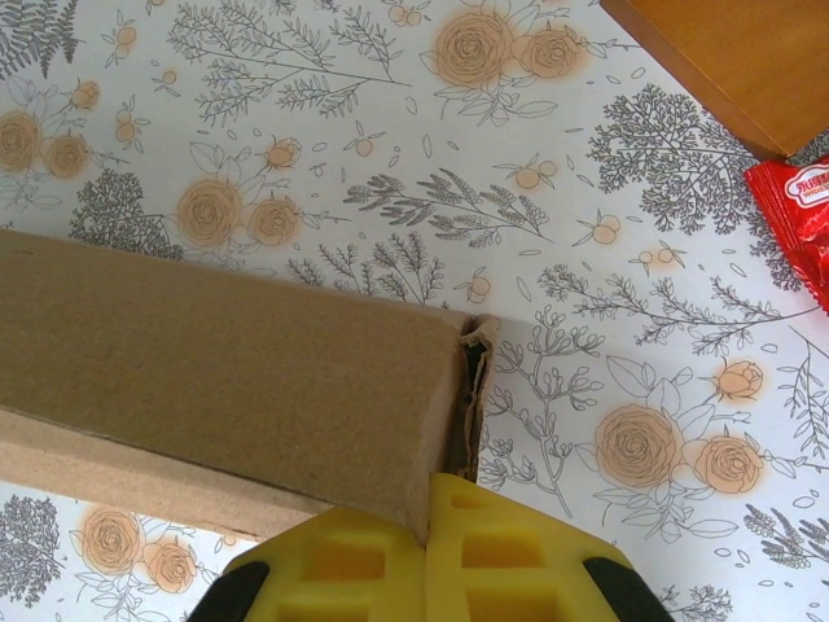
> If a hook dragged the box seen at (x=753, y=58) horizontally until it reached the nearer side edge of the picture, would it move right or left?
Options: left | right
right
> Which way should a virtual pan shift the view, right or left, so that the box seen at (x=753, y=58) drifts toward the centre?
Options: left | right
right
